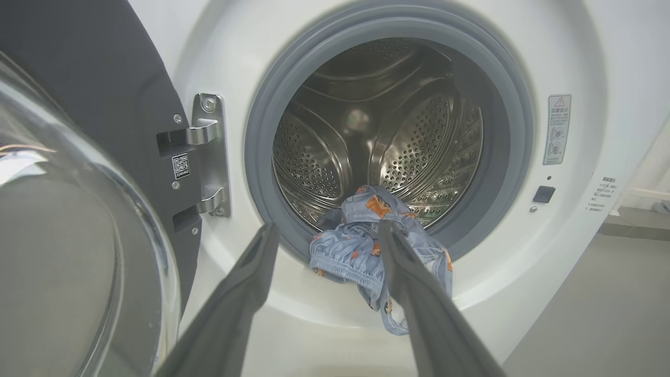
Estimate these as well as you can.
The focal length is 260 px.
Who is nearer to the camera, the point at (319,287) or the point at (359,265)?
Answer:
the point at (359,265)
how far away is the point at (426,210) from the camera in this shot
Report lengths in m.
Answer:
0.436 m
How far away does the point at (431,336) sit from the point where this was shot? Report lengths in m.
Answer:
0.061 m
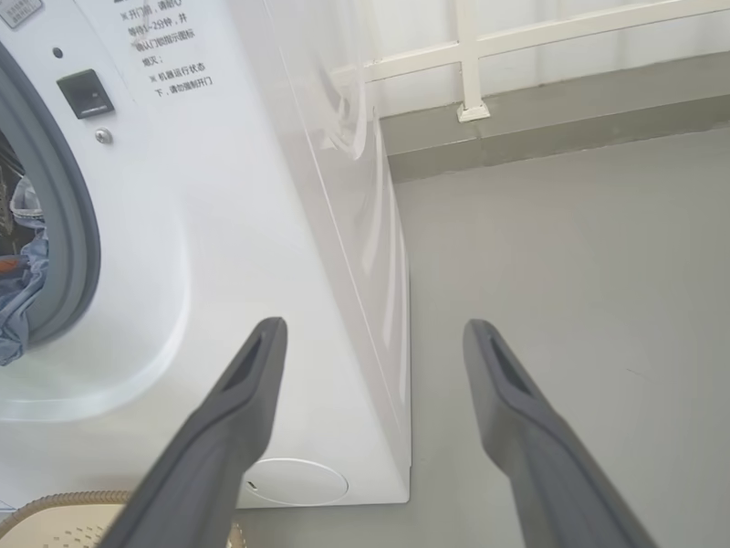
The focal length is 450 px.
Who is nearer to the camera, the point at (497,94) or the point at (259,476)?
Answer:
the point at (259,476)
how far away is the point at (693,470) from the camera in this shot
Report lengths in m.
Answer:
0.428 m
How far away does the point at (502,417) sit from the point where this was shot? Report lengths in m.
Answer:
0.079 m
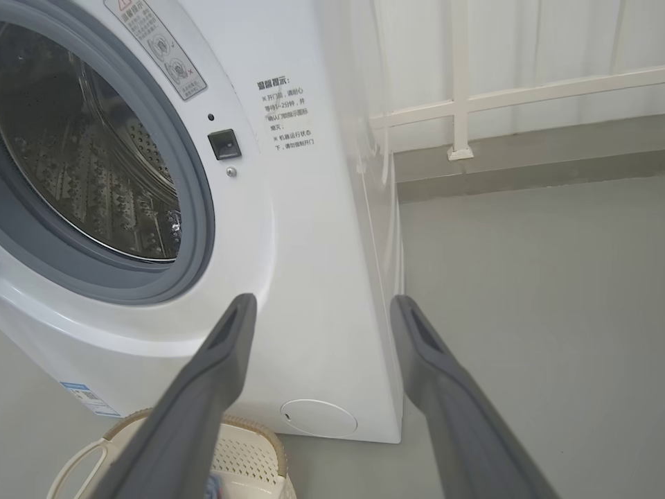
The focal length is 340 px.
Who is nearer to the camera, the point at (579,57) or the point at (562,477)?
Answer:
the point at (562,477)
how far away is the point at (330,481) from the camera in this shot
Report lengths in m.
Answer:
0.453 m
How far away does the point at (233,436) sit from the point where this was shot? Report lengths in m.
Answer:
0.430 m
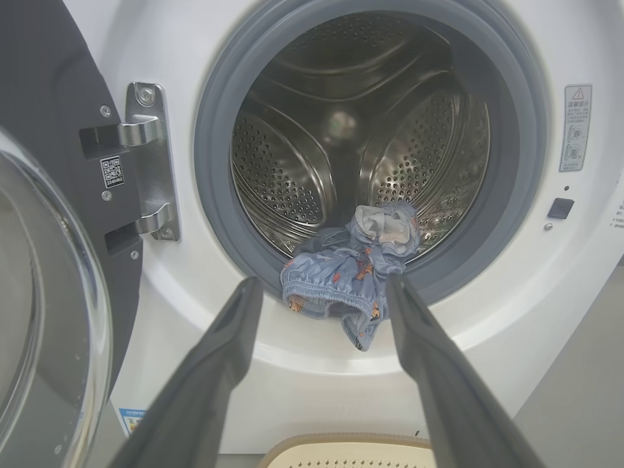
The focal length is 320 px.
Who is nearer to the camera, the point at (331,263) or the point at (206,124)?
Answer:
the point at (206,124)
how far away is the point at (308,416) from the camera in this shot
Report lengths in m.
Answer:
0.434 m
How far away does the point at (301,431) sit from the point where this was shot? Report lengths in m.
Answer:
0.449 m
